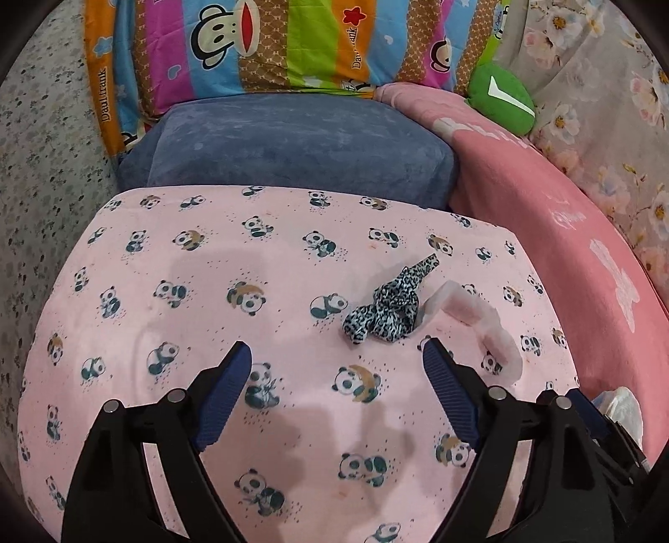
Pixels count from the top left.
1. How far away does the spot at pixel (362, 313) sit from the point where this was shot? Answer in a sentence.
That's 0.191 metres.
2. How do the spot at pixel (293, 438) and the spot at pixel (498, 178) compare, which is closer to the camera? Answer in a sentence.
The spot at pixel (293, 438) is nearer the lens.
3. Tell me the distance from the viewpoint to the spot at pixel (545, 294). Answer in a sentence.
The depth is 0.286 metres.
4. Find the distance between the spot at pixel (296, 86) and the camera. Tell me briefly.
0.628 metres.
